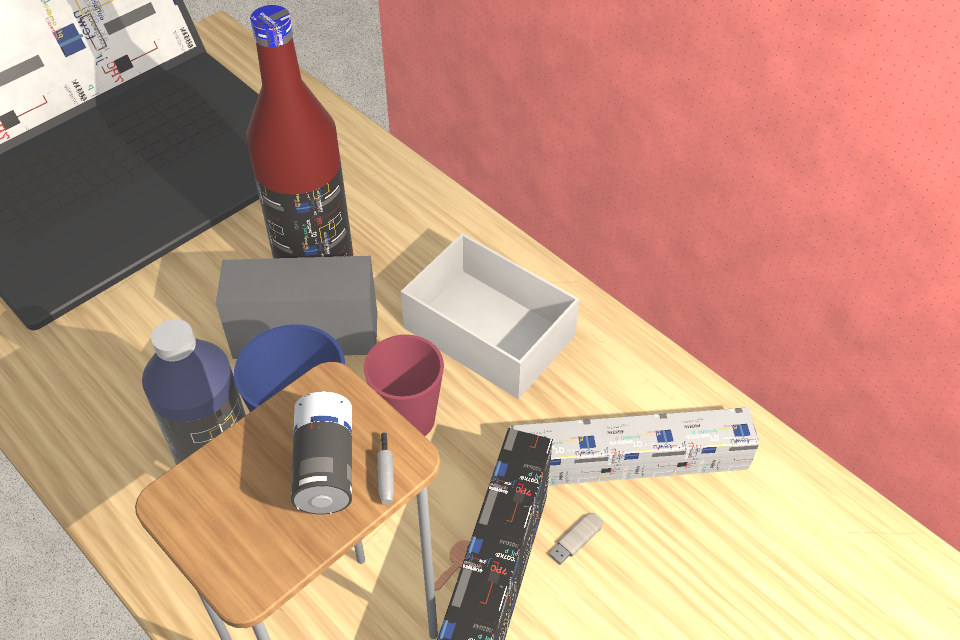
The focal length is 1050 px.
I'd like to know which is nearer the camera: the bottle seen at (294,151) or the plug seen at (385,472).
The plug is the nearer one.
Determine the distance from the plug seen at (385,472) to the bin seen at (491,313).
It's about 423 mm.
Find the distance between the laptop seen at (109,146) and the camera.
It's about 1128 mm away.
